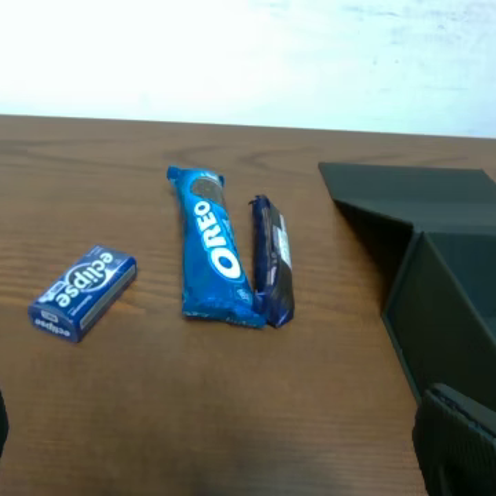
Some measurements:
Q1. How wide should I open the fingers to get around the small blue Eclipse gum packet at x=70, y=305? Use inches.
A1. Something like 1.6 inches.

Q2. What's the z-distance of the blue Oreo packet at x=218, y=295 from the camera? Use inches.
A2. The depth is 11.8 inches.

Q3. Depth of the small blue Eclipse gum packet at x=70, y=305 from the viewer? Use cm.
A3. Roughly 29.6 centimeters.

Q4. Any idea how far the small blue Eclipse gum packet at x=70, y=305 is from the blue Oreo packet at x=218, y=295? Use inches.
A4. It's about 3.8 inches.

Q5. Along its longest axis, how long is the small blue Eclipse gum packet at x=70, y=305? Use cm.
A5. My estimate is 7.9 centimeters.

